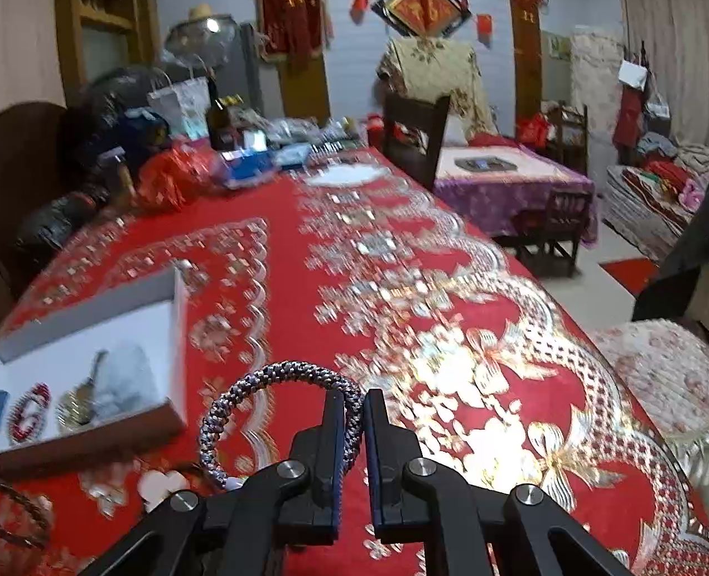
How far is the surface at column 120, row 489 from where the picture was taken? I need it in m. 0.173 meters.
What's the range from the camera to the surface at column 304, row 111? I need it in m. 2.536 meters.
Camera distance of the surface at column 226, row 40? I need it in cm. 149.8 centimeters.
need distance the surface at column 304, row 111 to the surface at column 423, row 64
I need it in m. 1.065 meters.
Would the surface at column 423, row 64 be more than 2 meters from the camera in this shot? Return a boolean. True
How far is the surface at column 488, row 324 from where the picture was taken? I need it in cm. 29.2 centimeters.
